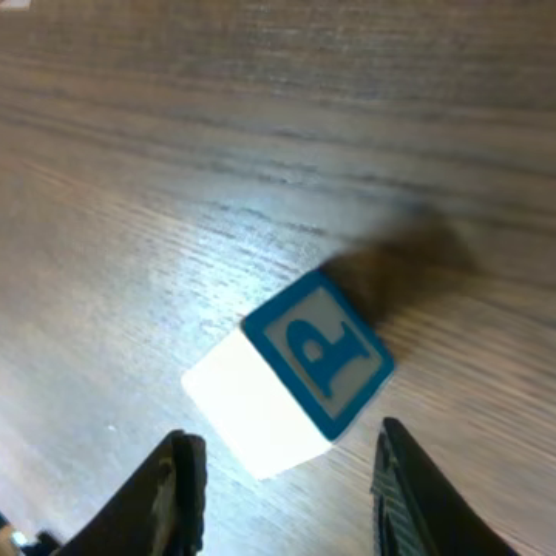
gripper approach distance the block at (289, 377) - 7 mm
